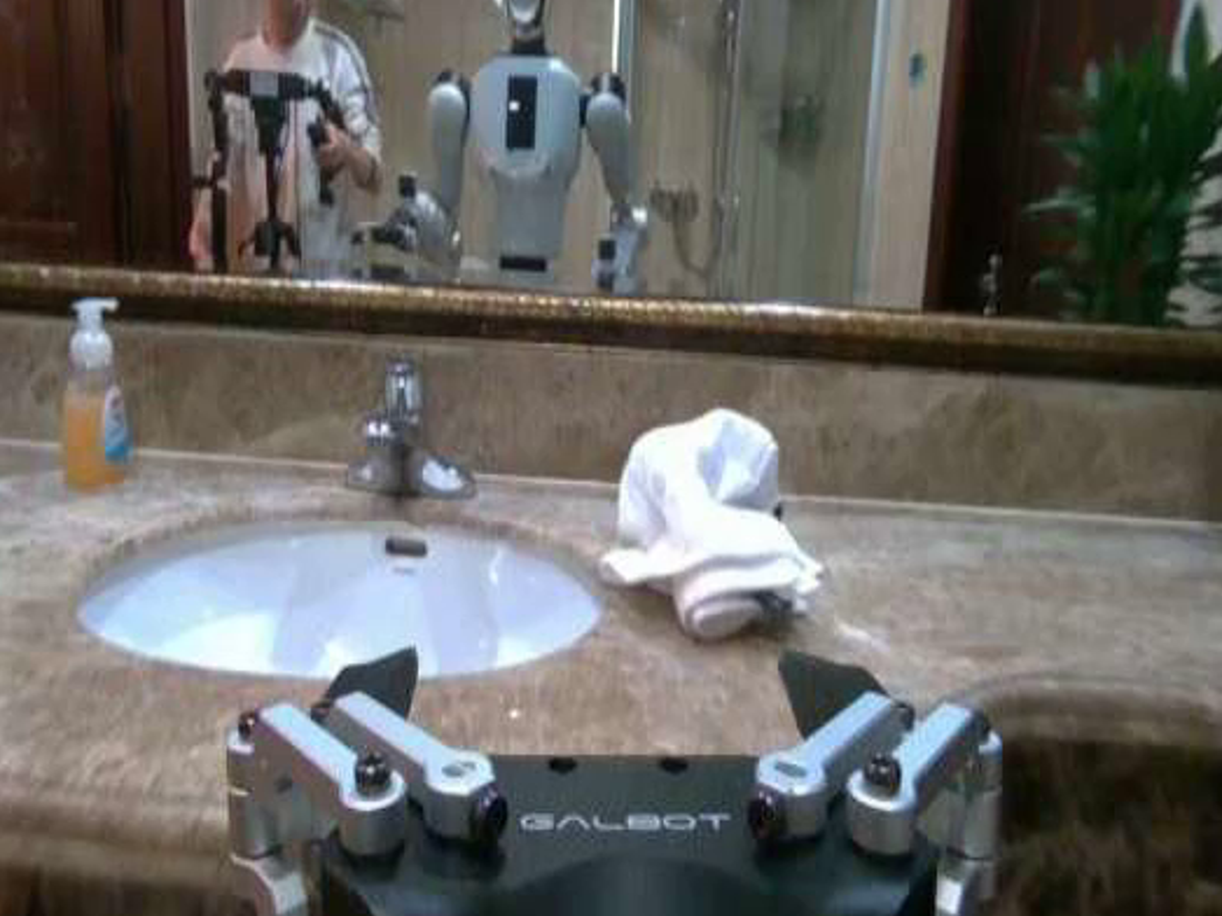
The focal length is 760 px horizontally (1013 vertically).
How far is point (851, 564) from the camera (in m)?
0.741
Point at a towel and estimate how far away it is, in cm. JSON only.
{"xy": [706, 526], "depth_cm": 61.8}
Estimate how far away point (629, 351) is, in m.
0.914
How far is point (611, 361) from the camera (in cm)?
91.6
